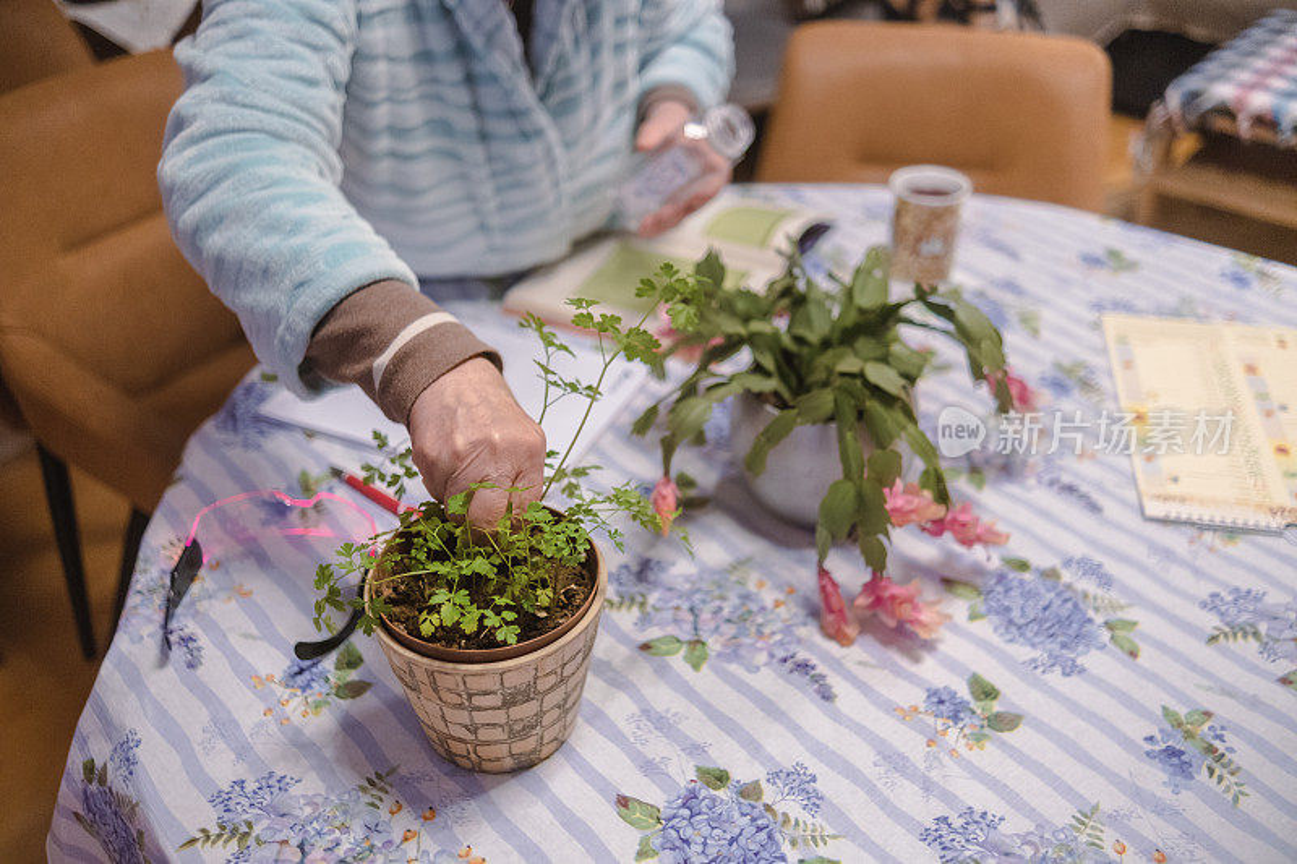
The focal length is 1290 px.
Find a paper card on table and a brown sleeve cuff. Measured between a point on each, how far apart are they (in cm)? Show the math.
Paper card on table: at (519, 378), depth ≈ 99.5 cm
Brown sleeve cuff: at (391, 346), depth ≈ 80.5 cm
Difference in the image plane ≈ 6.2 cm
Depth difference = 99.5 - 80.5 = 19.0 cm
Straight-line distance = √(difference in the image plane² + depth difference²) = √(6.2² + 19.0²) = 20.0 cm
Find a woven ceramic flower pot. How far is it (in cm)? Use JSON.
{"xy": [501, 691], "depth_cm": 69.0}
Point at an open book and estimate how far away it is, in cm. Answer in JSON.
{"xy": [680, 245], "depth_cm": 120.7}
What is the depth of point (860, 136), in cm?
148.9
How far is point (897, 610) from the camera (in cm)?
81.1
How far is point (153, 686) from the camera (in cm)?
78.5
